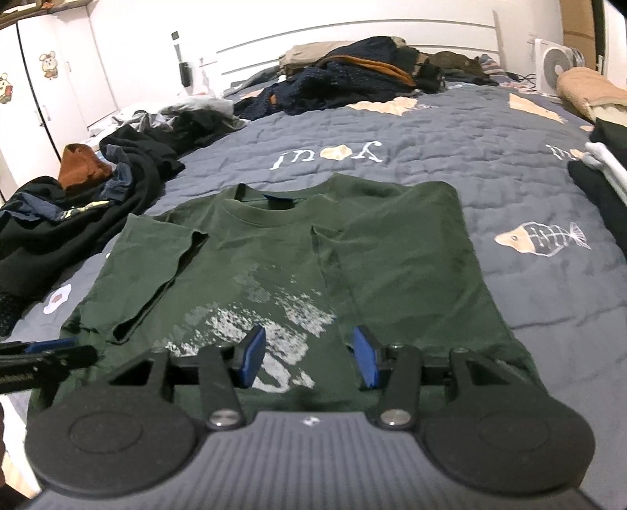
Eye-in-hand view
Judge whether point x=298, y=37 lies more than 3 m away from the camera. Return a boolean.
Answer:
false
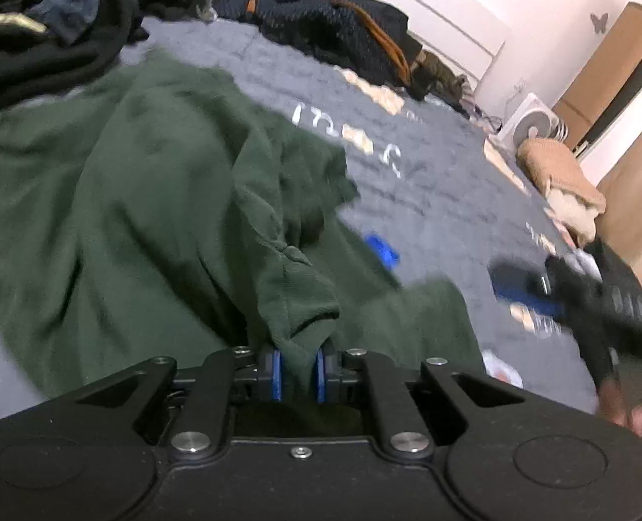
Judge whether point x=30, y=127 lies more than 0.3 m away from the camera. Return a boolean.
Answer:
false
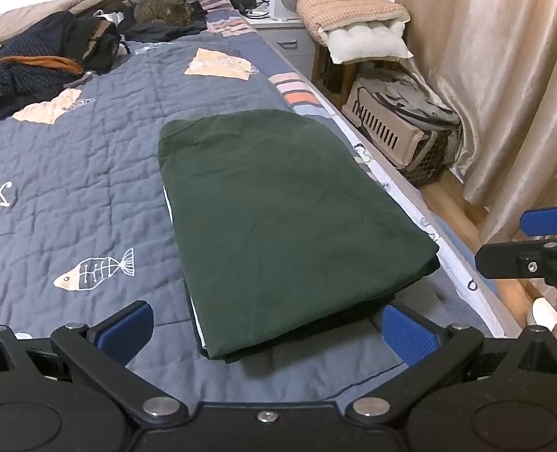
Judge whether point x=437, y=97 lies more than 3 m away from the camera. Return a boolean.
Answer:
false
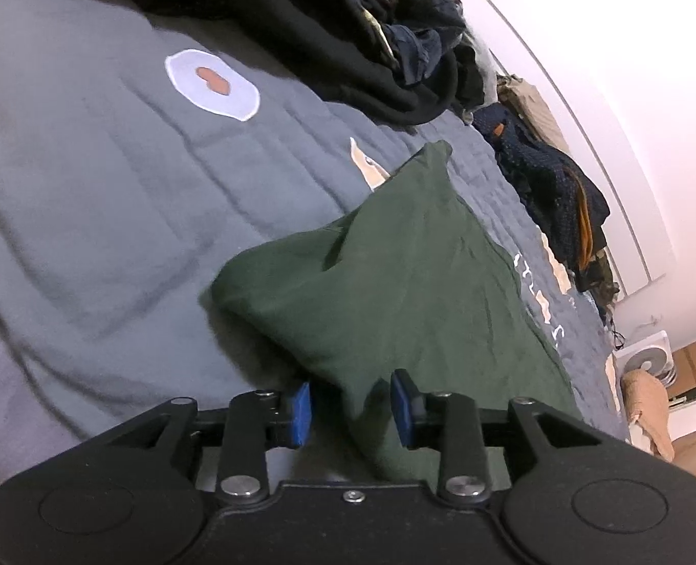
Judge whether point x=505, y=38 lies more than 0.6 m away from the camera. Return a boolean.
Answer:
true
